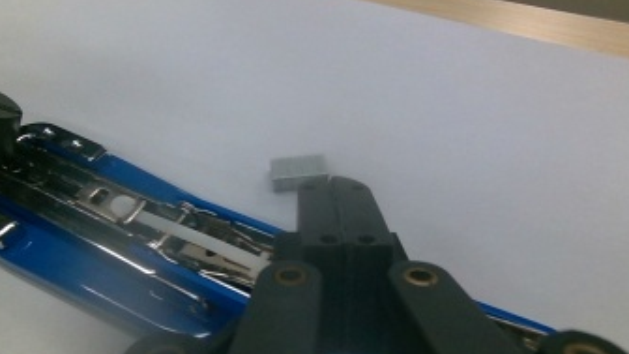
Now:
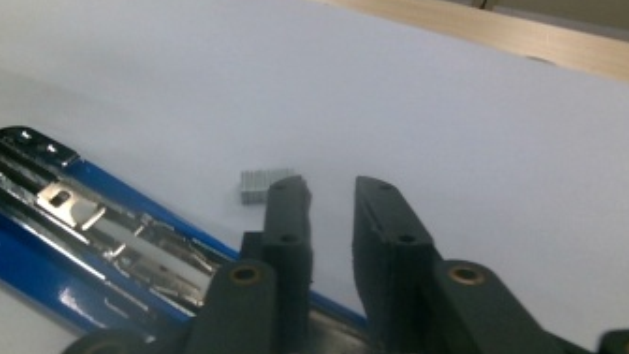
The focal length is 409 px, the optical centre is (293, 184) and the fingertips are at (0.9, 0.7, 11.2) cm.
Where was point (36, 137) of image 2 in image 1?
[60, 133]
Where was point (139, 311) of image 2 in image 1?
[188, 300]
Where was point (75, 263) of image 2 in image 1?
[117, 258]
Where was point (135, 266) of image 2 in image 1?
[181, 254]
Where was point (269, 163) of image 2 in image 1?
[293, 150]
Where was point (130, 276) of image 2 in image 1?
[177, 262]
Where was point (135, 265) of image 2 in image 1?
[180, 252]
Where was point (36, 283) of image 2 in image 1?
[75, 278]
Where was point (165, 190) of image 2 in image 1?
[192, 181]
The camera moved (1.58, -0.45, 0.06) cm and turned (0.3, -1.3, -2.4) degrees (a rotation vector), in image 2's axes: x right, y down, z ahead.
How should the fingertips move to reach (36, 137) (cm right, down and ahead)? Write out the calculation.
Match in image 1: (60, 133)
Lens distortion: small
With the camera's turn undone = (60, 133) rotated by (-0.3, 1.3, 2.4) degrees = (75, 126)
Shift in x = 75 - 36 = 39 px
Pixels from centre = 75 - 293 = -218 px
Depth = (focal length × move right - pixels from centre × move ahead) / shift = (409 × 1.58 - (-218) × 0.06) / 39 = (646.22 - (-13.08)) / 39 = 659.3 / 39 = 16.9 cm
Right of the camera = (x - centre x) × depth / focal length = (36 - 293) × 16.9 / 409 = -10.6 cm
Down from the camera = (y - centre y) × depth / focal length = (137 - 184) × 16.9 / 409 = -1.9 cm
From the fingertips = (right, down, depth) - fingertips = (-10.6, -1.9, 16.9) - (0.9, 0.7, 11.2) = (-11.5, -2.6, 5.7) cm
Between the fingers? no
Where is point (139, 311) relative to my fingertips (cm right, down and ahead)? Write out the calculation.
Match in image 1: (188, 300)
Lens distortion: small
With the camera's turn undone = (188, 300) rotated by (-0.3, 1.3, 2.4) degrees = (193, 297)
Shift in x = 193 - 139 = 54 px
Pixels from centre = 193 - 293 = -100 px
Depth = (focal length × move right - pixels from centre × move ahead) / shift = (409 × 1.58 - (-100) × 0.06) / 54 = (646.22 - (-6)) / 54 = 652.22 / 54 = 12.1 cm
Right of the camera = (x - centre x) × depth / focal length = (139 - 293) × 12.1 / 409 = -4.6 cm
Down from the camera = (y - centre y) × depth / focal length = (311 - 184) × 12.1 / 409 = 3.8 cm
From the fingertips = (right, down, depth) - fingertips = (-4.6, 3.8, 12.1) - (0.9, 0.7, 11.2) = (-5.5, 3.1, 0.9) cm
Between the fingers? no
